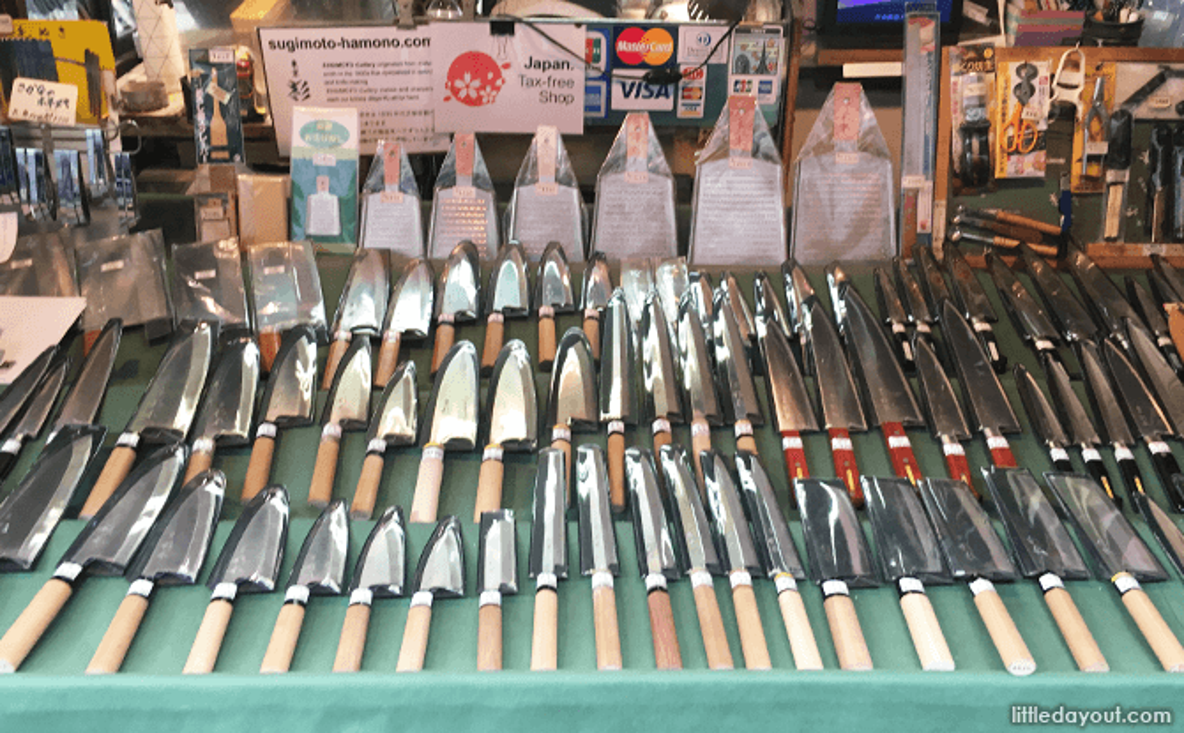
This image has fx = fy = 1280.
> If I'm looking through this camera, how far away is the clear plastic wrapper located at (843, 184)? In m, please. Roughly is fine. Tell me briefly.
About 2.2 metres from the camera.
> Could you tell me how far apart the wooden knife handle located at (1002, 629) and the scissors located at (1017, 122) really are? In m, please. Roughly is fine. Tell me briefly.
Estimated: 1.1 metres.
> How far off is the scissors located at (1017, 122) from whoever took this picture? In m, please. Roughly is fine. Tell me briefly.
Its depth is about 2.2 metres.
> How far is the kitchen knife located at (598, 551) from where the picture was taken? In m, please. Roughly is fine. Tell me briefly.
1.5 metres, roughly.
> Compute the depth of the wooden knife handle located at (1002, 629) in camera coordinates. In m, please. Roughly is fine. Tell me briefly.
1.4 metres.
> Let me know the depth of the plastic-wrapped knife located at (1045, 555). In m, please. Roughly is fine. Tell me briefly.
Close to 1.5 metres.
